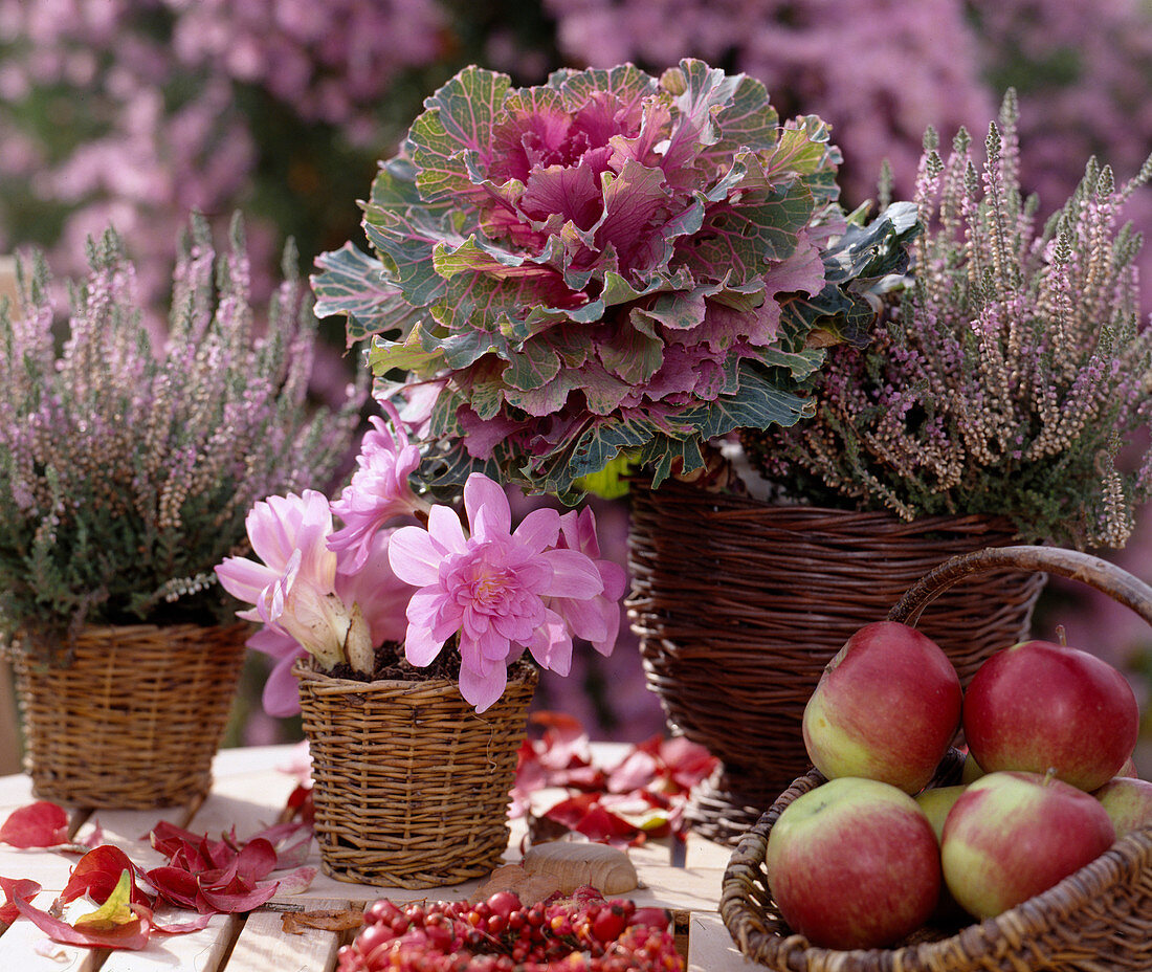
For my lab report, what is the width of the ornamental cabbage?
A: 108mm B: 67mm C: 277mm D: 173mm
C

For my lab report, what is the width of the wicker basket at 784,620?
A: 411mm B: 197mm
B

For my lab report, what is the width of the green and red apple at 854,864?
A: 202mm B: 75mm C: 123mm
B

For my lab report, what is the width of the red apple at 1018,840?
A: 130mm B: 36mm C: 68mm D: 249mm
C

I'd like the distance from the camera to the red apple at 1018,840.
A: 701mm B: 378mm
A

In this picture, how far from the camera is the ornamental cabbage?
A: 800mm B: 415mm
A

